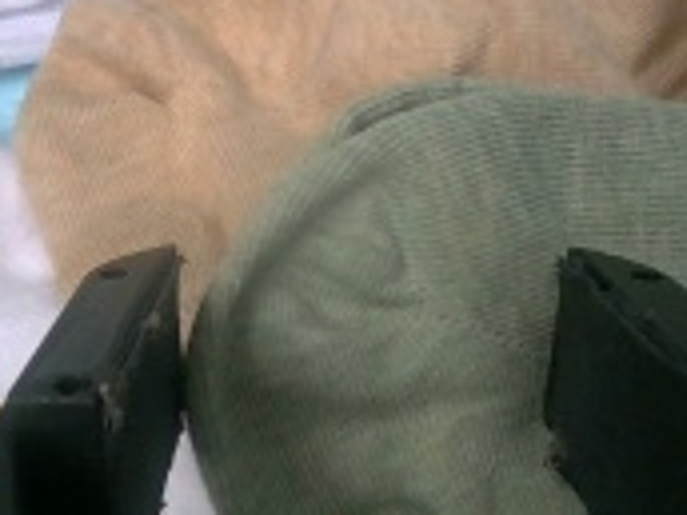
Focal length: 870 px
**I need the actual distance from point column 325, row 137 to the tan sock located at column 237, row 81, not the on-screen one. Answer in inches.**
1.8

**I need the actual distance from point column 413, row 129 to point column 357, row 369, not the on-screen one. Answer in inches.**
1.1

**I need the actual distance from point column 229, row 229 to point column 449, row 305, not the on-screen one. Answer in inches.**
1.6

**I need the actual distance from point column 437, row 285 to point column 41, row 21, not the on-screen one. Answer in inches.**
3.8

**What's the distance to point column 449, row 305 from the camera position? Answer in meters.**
0.104

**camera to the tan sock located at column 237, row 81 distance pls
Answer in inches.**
5.6

